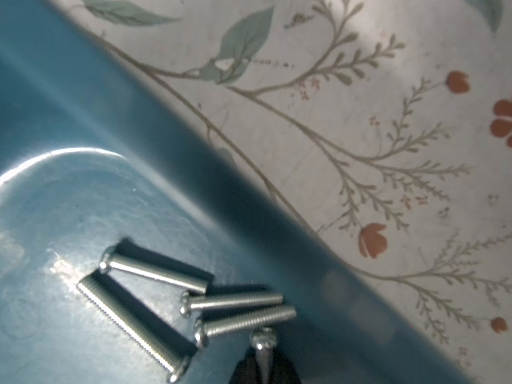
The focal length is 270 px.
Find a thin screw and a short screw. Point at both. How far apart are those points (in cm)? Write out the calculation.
Thin screw: at (173, 361), depth ≈ 9.2 cm
Short screw: at (262, 337), depth ≈ 9.3 cm
Difference in the image plane ≈ 3.1 cm
Depth difference = 9.3 - 9.2 = 0.1 cm
Straight-line distance = sqrt(difference in the image plane^2 + depth difference^2) = sqrt(3.1^2 + 0.1^2) = 3.1 cm
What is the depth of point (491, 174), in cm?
10.1
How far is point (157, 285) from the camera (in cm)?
9.0
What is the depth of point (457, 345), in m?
0.106
